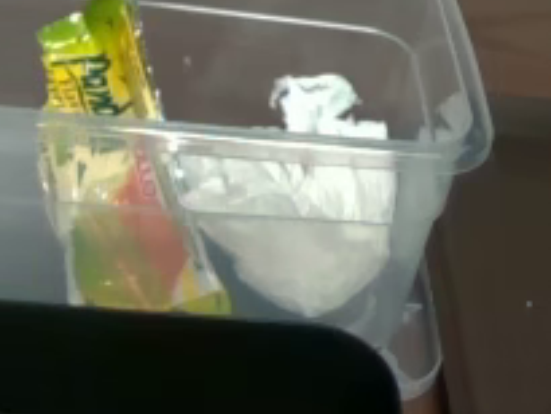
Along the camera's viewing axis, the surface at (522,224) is 0.378 metres out.
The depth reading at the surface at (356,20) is 0.355 metres.
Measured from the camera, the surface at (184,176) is 0.262 metres away.
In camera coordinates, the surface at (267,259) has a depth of 0.289 metres.
